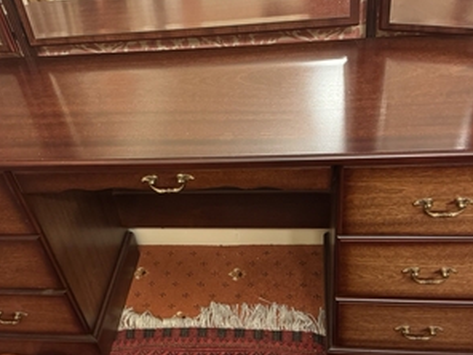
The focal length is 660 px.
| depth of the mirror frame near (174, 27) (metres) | 1.52 |
